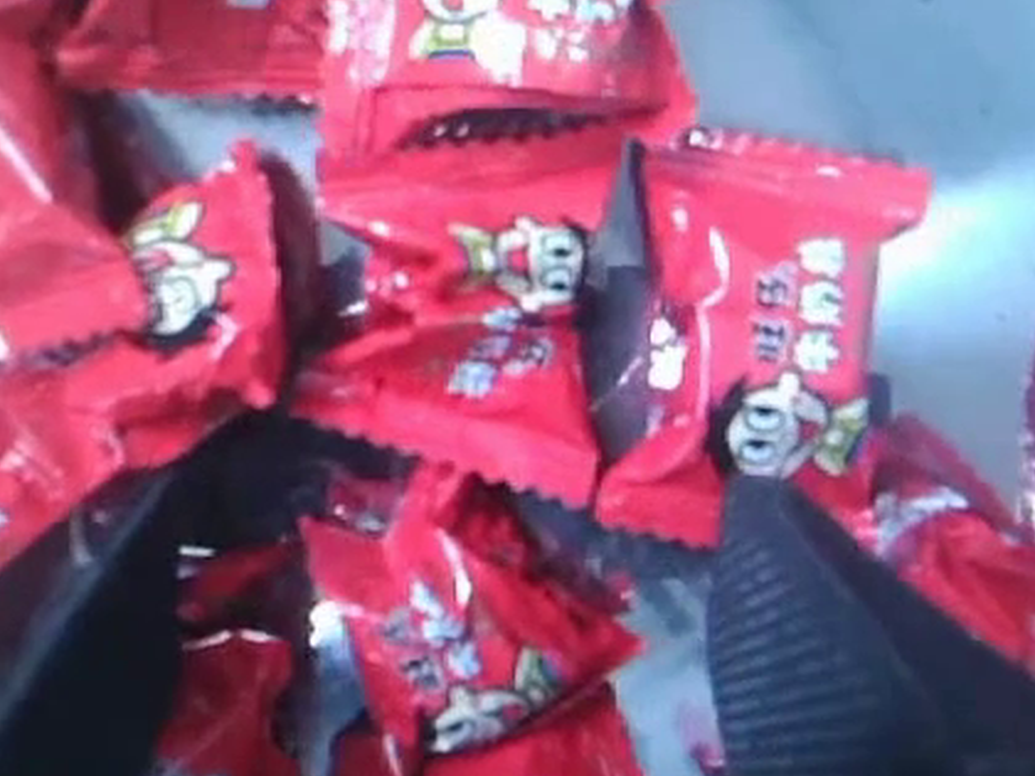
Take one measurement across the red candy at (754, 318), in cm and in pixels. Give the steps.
True span ≈ 4.2 cm
Opposite edges: (707, 544), (792, 144)
Apparent span = √((792 − 707)² + (544 − 144)²) = 409 px
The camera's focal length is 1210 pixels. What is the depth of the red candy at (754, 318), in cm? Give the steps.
Depth = focal length × true span / apparent span = 1210 × 4.2 / 409 = 12.4 cm
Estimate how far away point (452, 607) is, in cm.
11.9
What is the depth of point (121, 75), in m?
0.123
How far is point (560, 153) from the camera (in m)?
0.115
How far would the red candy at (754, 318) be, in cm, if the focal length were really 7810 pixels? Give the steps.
Depth = focal length × true span / apparent span = 7810 × 4.2 / 409 = 80.2 cm
